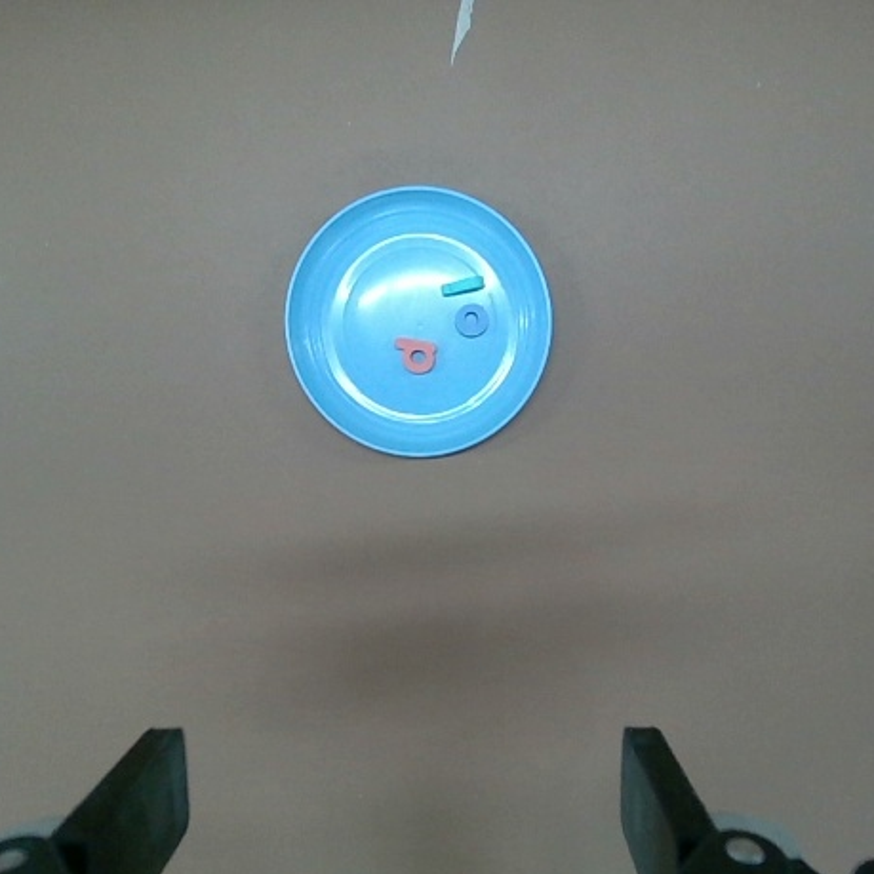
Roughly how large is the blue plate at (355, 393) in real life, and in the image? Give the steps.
True span ≈ 19.9 cm
Edges: (418, 187), (418, 457)
Apparent span = 457 - 187 = 270 px
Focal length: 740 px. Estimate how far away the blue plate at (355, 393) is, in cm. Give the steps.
Depth = focal length · true span / apparent span = 740 · 19.9 / 270 = 54.5 cm
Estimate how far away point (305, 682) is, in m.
0.610
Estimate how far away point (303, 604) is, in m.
0.601
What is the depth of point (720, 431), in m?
0.582
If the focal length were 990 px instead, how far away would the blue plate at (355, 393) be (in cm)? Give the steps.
Depth = focal length · true span / apparent span = 990 · 19.9 / 270 = 73.0 cm
